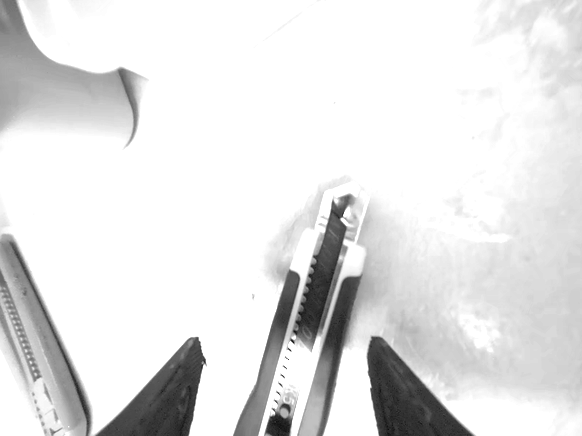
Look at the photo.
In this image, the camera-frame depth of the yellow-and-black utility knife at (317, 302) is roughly 10.9 centimeters.
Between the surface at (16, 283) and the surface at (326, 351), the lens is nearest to the surface at (326, 351).
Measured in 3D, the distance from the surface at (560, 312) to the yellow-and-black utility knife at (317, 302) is 8.9 centimeters.
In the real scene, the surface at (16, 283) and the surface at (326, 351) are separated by 22.3 centimeters, point to point.
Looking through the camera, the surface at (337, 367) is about 10.7 centimeters away.
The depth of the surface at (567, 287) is 9.3 centimeters.
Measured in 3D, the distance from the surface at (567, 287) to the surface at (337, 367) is 9.0 centimeters.
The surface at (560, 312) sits 9.4 centimeters from the camera.
